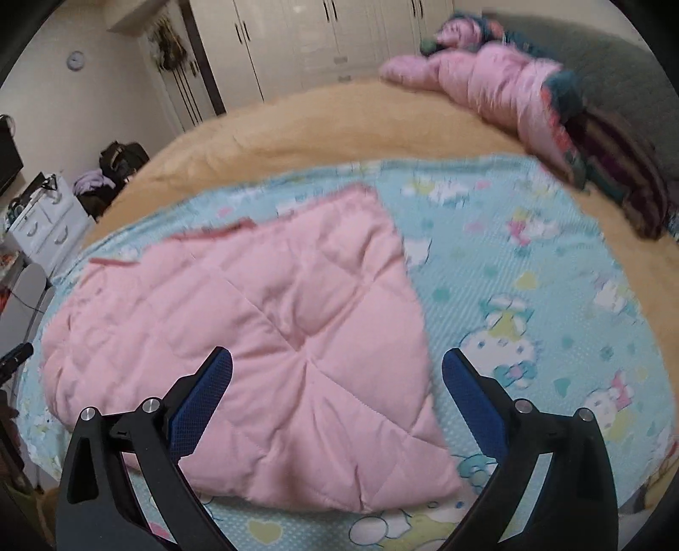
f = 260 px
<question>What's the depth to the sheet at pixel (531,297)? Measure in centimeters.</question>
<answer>25.4 centimeters.</answer>
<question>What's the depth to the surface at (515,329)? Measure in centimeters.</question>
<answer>23.5 centimeters.</answer>
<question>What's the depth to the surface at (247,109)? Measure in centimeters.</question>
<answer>127.6 centimeters.</answer>
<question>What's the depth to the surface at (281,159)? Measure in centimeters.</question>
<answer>59.1 centimeters.</answer>
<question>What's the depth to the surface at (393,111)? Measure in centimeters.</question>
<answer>77.7 centimeters.</answer>
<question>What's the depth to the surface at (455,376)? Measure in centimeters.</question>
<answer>9.6 centimeters.</answer>
